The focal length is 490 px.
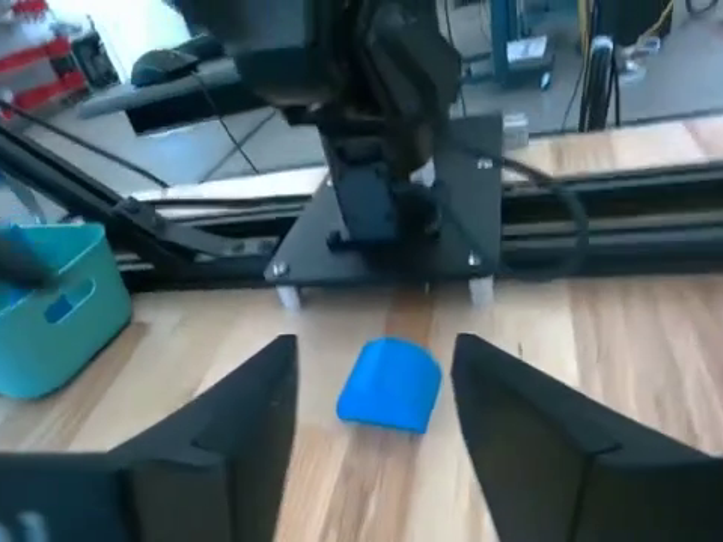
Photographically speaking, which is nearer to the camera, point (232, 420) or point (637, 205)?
point (232, 420)

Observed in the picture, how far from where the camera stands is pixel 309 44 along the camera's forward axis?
190 mm

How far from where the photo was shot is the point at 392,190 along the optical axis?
0.243 metres

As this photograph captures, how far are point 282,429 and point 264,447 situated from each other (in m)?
0.012

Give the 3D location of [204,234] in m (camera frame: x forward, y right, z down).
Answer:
(0.296, -0.098, -0.023)

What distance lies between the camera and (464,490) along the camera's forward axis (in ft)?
0.453

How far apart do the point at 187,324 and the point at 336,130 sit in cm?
11.9

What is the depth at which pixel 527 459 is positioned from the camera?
0.074m

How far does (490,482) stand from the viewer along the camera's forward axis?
0.087 meters

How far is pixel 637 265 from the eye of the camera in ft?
0.660

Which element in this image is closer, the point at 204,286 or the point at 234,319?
the point at 234,319

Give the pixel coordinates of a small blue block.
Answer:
(390, 383)

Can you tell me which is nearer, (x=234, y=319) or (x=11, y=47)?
(x=234, y=319)

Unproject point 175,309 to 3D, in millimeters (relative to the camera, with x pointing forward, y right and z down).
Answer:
(251, -99, 20)

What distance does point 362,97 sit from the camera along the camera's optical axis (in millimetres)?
218

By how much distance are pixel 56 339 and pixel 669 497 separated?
266 millimetres

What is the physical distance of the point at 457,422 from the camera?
0.157 metres

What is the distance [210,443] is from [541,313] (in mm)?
155
